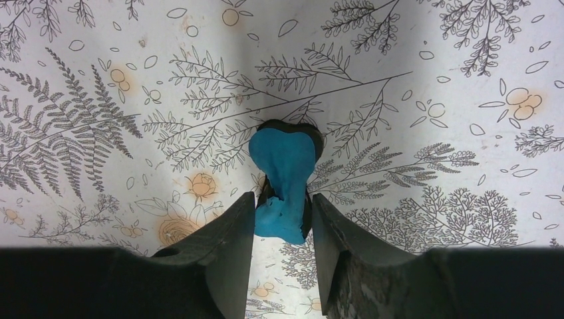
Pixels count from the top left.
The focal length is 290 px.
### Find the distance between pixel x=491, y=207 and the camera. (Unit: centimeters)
16.9 centimeters.

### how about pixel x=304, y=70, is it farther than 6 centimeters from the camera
Yes.

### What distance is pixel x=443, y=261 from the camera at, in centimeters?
3.3 centimeters.

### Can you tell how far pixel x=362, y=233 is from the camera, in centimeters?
9.1 centimeters.

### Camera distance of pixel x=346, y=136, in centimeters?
16.3 centimeters.

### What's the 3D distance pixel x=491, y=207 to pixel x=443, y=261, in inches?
6.7 inches.

